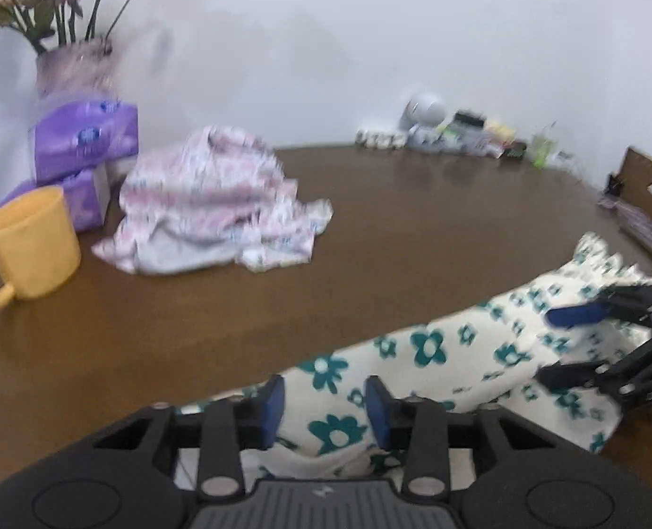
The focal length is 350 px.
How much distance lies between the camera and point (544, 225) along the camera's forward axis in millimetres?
471

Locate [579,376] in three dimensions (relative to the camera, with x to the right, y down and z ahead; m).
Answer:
(0.171, 0.070, 0.182)

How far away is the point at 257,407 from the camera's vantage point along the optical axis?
0.096m

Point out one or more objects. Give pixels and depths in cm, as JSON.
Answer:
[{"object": "yellow mug", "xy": [29, 247], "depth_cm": 23.2}, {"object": "crumpled pink-patterned garment", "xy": [212, 205], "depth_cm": 33.1}]

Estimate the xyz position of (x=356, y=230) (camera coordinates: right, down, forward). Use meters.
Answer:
(0.034, -0.038, 0.383)

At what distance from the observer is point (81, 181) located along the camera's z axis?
1.030 feet

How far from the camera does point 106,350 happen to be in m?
0.214

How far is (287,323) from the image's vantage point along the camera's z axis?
0.835 ft

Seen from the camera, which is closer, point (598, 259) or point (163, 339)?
point (163, 339)

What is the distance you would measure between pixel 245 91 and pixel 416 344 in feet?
1.833

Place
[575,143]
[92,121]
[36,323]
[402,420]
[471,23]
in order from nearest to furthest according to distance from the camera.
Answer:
[402,420] < [36,323] < [92,121] < [471,23] < [575,143]

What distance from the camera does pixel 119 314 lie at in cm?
24.5

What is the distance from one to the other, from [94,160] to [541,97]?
3.959ft

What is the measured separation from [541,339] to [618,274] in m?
0.206

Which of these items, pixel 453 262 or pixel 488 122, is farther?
pixel 488 122

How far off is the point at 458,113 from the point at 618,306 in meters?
0.718

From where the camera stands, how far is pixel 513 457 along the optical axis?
0.060 m

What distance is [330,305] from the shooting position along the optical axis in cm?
27.5
